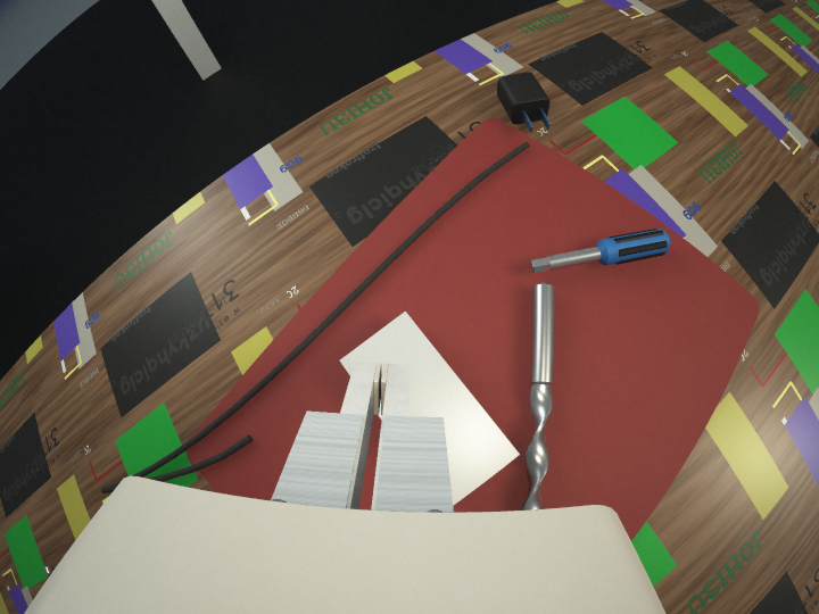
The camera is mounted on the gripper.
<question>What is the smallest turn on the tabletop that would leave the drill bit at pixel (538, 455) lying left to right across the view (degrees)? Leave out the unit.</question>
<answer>84</answer>
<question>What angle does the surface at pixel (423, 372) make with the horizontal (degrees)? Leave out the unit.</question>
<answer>0</answer>
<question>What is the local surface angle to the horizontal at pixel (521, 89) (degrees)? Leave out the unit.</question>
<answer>0</answer>
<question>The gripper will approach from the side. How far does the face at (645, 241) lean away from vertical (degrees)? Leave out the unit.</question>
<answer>82</answer>
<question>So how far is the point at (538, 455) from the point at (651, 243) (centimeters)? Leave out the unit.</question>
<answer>13.5</answer>
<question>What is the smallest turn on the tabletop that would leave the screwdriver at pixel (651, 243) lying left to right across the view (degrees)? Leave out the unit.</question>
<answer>10</answer>
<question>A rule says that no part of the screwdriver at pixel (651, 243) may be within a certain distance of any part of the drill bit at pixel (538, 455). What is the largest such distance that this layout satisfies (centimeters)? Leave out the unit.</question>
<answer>0.7</answer>
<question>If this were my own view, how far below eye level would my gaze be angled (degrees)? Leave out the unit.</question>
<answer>70</answer>
